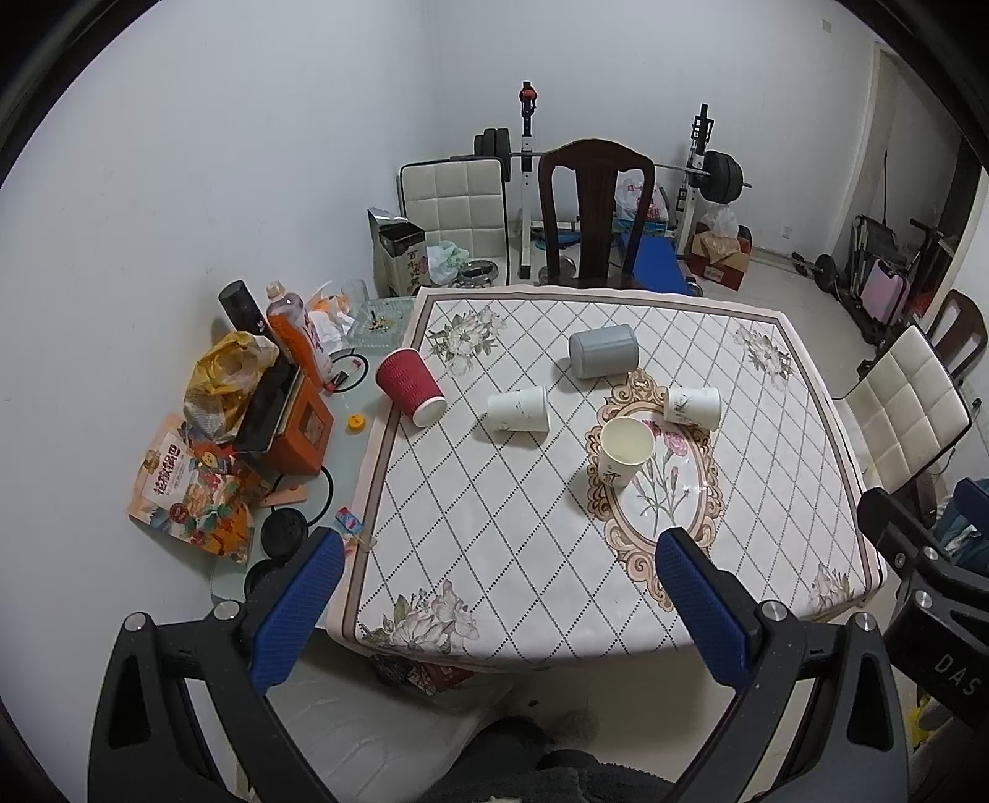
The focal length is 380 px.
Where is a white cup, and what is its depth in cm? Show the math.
Pixel: (517, 409)
Opposite edges: (488, 409), (547, 409)
Span in pixels = 547 − 488 = 59 px
Real span ≈ 8.7 cm
Depth = focal length × real span ÷ span in pixels = 380 × 8.7 ÷ 59 = 56.0 cm
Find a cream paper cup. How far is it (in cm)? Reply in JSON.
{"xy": [623, 450], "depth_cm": 46.6}
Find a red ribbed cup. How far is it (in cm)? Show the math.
Pixel: (410, 386)
Opposite edges: (387, 356), (438, 419)
Span in pixels = √((438 − 387)² + (419 − 356)²) = 81 px
Real span ≈ 12.9 cm
Depth = focal length × real span ÷ span in pixels = 380 × 12.9 ÷ 81 = 60.5 cm
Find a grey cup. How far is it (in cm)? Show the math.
Pixel: (602, 350)
Opposite edges: (600, 328), (607, 377)
Span in pixels = √((607 − 600)² + (377 − 328)²) = 49 px
Real span ≈ 8.2 cm
Depth = focal length × real span ÷ span in pixels = 380 × 8.2 ÷ 49 = 63.6 cm
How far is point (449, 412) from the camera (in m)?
0.62
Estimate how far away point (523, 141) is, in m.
1.63
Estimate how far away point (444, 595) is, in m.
0.45
